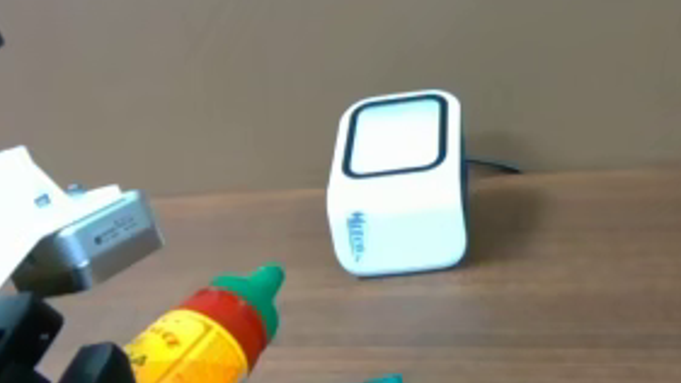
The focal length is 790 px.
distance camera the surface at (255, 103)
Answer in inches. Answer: Looks like 26.9 in.
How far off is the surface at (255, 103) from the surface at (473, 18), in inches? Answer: It comes to 8.0 in.
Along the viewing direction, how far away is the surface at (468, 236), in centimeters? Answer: The depth is 55.1 cm.
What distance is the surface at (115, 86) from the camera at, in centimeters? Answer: Its depth is about 72.2 cm.
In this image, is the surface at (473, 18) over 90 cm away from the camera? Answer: No
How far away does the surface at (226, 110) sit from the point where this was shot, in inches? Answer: It's 27.4 in away.
